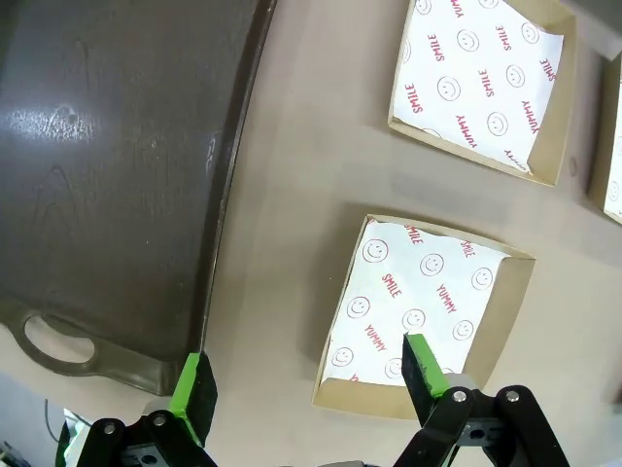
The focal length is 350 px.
The z-distance from the camera to the point at 151,341 is 0.255 m.
Looking through the camera, the point at 131,446 is about 0.083 m away.
The brown cardboard box @ 429,302 is more remote from the camera than the point at 222,91 by 0.036 m.
